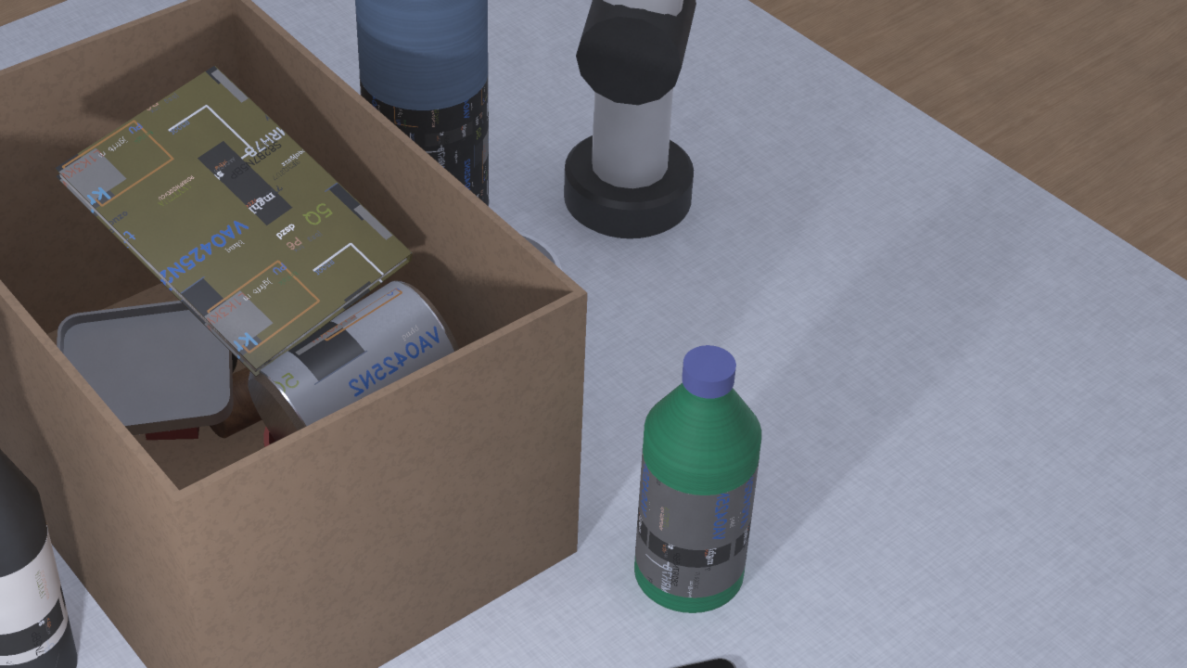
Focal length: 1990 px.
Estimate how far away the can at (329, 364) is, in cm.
117.1
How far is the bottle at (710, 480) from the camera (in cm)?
115.9
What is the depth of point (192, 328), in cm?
131.8
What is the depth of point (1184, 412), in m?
1.364
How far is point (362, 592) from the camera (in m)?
1.130
